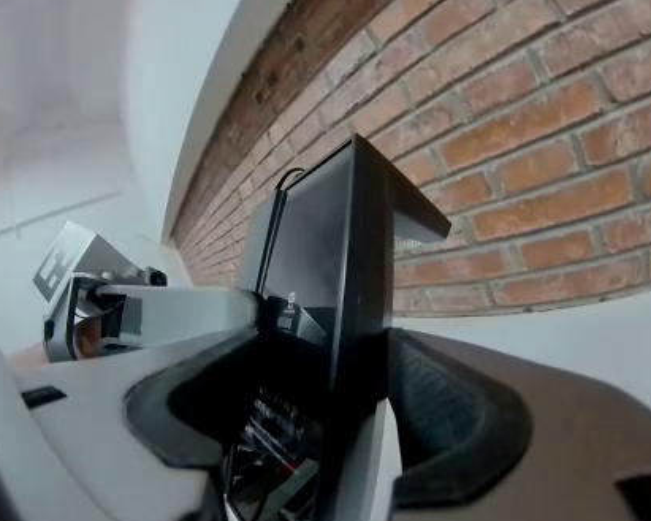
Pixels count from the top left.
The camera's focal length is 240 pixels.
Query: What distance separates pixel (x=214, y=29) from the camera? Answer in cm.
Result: Around 32.5 centimetres.
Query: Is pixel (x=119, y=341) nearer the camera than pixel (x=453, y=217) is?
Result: Yes.
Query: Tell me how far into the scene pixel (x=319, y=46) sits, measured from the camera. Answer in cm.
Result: Around 35.4 centimetres.
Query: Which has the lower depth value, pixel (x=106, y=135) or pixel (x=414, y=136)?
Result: Pixel (x=414, y=136).
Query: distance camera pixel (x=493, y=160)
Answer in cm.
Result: Around 27.4 centimetres.
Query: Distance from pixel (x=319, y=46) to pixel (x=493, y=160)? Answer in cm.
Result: Around 38.6 centimetres.
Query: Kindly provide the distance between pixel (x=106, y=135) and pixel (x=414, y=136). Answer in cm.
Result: Around 327.0 centimetres.
